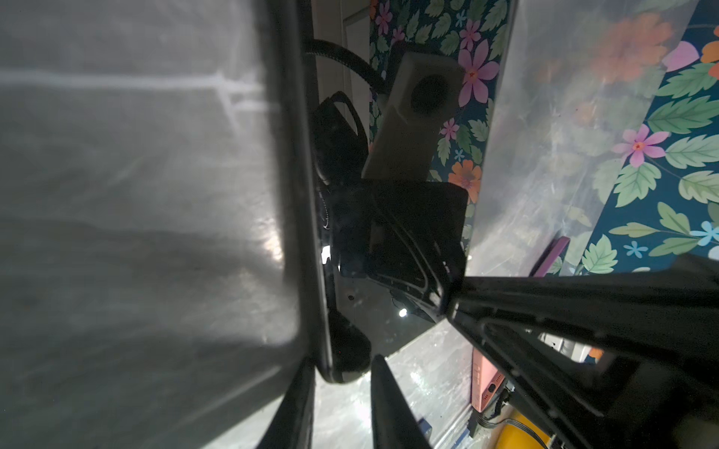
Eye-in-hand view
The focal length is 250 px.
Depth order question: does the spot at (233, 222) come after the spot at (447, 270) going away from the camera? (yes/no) no
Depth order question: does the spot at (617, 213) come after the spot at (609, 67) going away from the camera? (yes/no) yes
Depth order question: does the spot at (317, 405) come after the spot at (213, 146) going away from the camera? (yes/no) yes
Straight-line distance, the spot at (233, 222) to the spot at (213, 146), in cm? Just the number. 1.7
